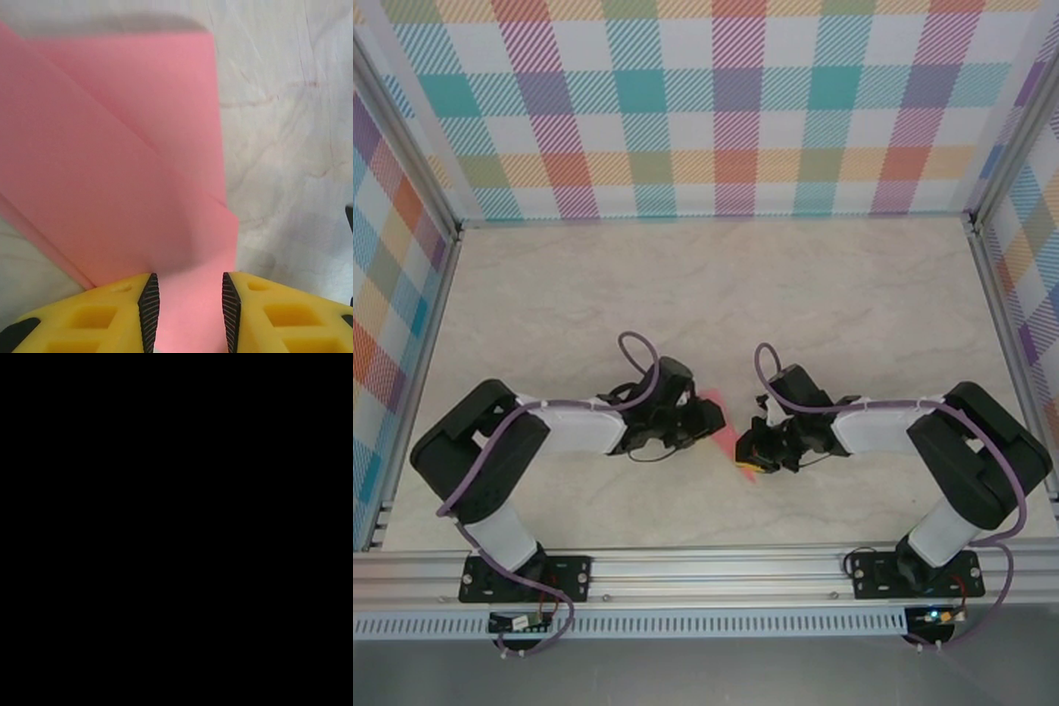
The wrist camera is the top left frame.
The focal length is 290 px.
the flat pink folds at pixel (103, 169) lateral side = left
